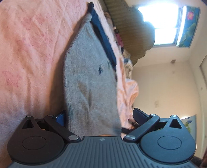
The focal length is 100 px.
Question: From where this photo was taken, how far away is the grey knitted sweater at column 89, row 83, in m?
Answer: About 0.242 m.

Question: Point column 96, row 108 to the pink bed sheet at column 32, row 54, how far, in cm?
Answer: About 20.0 cm.

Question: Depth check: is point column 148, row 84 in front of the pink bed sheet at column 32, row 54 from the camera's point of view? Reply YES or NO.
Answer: NO.

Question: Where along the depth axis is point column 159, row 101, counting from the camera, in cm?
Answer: About 214.4 cm.

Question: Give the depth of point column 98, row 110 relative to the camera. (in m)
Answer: About 0.259 m.

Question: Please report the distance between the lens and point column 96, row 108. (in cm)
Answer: About 25.2 cm.

